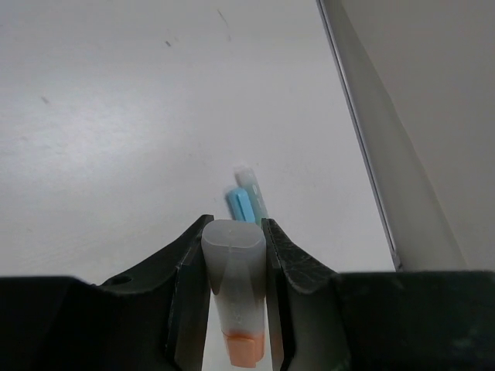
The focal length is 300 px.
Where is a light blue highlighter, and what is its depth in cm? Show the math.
Pixel: (237, 197)
Opposite edges: (231, 209), (249, 203)
Span in pixels = √((249 - 231)² + (209 - 203)²) = 19 px
True span ≈ 2.4 cm
Distance from the camera = focal length × true span / span in pixels = 300 × 2.4 / 19 = 37.9 cm
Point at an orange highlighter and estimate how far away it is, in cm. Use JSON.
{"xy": [233, 243], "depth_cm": 11.2}
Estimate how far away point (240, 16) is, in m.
0.43
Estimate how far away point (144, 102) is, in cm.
31.6
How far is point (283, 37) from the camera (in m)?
0.49
